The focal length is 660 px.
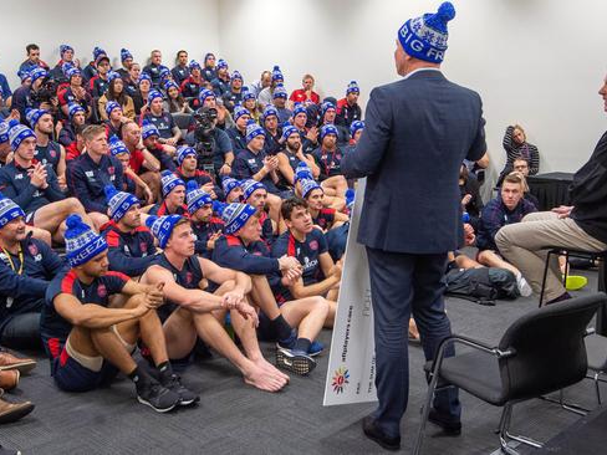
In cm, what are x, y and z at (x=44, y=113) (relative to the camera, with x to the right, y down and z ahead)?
(-271, -119, 676)

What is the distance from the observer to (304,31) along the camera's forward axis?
14.0 m

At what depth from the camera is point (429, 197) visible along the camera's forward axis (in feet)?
9.14

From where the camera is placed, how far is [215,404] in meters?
3.72

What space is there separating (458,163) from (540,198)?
7.05 metres

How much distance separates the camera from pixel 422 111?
8.83 feet

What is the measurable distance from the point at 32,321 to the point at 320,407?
2111 mm

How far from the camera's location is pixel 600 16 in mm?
9863

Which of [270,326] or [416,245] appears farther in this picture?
[270,326]

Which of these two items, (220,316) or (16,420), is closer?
(16,420)

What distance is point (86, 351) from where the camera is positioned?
12.3ft

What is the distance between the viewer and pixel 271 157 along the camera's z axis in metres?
8.41

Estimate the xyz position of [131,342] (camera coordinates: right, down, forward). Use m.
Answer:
(-1.01, 0.68, 3.81)

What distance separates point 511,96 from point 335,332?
8.84m

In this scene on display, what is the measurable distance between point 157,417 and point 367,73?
10.5 metres

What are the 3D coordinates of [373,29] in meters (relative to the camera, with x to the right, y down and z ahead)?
(1.35, -3.83, 12.74)

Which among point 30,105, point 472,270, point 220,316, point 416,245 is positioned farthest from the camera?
point 30,105

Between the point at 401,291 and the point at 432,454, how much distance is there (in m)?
0.82

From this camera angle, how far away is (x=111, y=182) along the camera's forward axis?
6.60m

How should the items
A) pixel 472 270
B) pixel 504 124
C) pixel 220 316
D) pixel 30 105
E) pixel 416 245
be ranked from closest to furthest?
pixel 416 245 < pixel 220 316 < pixel 472 270 < pixel 30 105 < pixel 504 124

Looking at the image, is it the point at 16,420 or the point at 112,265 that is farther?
the point at 112,265

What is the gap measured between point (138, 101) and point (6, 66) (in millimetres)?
2756

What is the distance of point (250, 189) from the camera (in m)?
5.82
